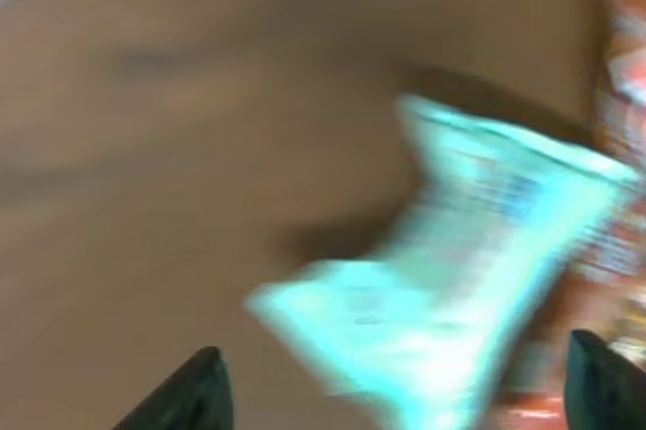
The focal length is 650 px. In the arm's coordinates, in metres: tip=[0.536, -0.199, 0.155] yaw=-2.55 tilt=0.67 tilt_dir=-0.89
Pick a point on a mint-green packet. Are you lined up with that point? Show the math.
Mint-green packet: at (401, 319)
Where the gripper would land, going straight down: (407, 352)
Error right in the image ≈ -0.001 m
Error up in the image ≈ 0.011 m
Image right, in the arm's axes = (cos(yaw), sin(yaw)) = (cos(-2.55), sin(-2.55)) = (-0.830, -0.558)
Image up, in the arm's axes = (-sin(yaw), cos(yaw)) = (0.558, -0.830)
Move = error right × image right + error up × image up = -0.001 × (-0.830, -0.558) + 0.011 × (0.558, -0.830) = (0.007, -0.009) m
Target = tip + move = (0.536, -0.199) + (0.007, -0.009) = (0.543, -0.208) m
Distance to move = √(0.007² + (-0.009)²) = 0.011 m
Lined up (within 0.02 m)? 0.011 < 0.02, so yes
